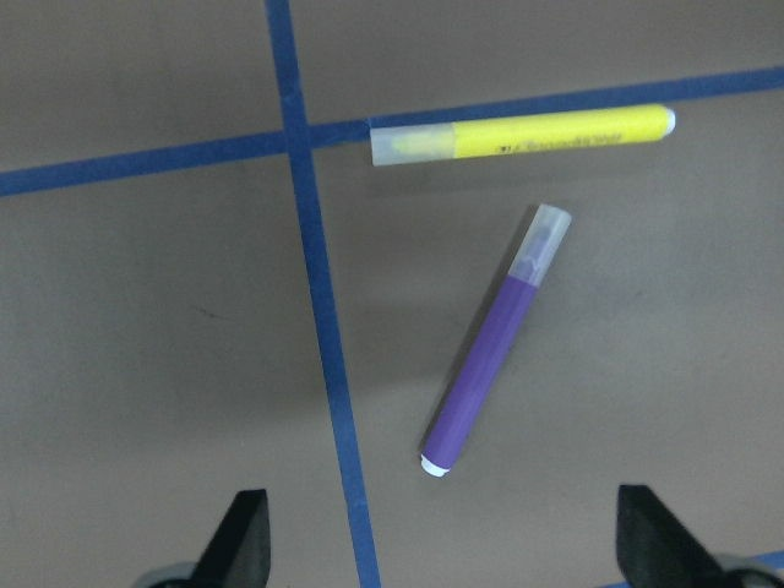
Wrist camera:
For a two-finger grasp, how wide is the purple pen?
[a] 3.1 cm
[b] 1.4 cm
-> b
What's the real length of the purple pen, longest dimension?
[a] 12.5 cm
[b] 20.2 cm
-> a
